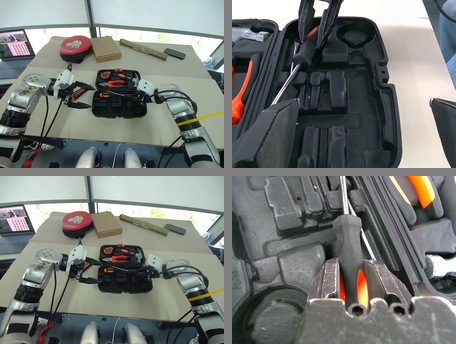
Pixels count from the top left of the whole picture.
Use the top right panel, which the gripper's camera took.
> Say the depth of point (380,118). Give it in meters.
Approximately 0.21 meters
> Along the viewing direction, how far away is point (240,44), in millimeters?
Approximately 279 millimeters
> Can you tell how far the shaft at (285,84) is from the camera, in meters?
Approximately 0.23 meters
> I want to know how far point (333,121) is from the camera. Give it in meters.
Approximately 0.21 meters
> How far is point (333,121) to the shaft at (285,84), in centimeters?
Approximately 7 centimeters
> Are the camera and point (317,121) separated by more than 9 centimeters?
Yes
